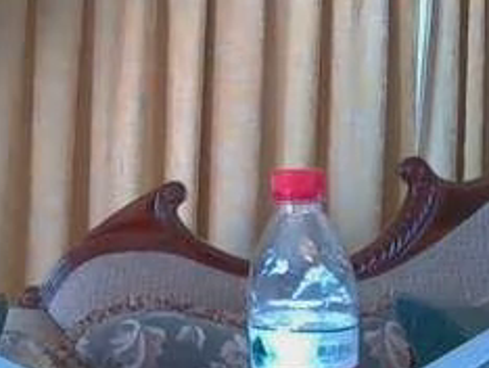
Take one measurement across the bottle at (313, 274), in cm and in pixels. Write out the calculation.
Actual size ≈ 6.2 cm
Endpoints: (249, 274), (354, 274)
Size in pixels = 354 - 249 = 105 px
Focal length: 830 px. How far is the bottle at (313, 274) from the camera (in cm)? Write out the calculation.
Depth = focal length × actual size / size in pixels = 830 × 6.2 / 105 = 49.0 cm
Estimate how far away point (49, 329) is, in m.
1.718
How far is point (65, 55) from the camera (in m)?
2.473
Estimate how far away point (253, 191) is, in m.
2.405
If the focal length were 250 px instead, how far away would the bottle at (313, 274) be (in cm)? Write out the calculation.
Depth = focal length × actual size / size in pixels = 250 × 6.2 / 105 = 14.8 cm
